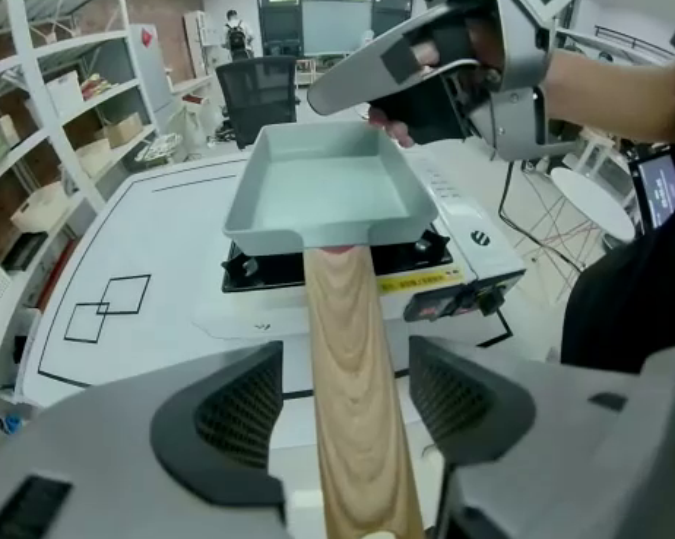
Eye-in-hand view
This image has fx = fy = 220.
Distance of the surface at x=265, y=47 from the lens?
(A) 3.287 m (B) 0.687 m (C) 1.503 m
(A) 3.287 m
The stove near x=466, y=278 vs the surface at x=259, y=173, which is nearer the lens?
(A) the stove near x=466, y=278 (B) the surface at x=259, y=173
(A) the stove near x=466, y=278
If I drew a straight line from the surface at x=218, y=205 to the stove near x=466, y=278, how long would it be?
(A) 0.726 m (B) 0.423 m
(B) 0.423 m
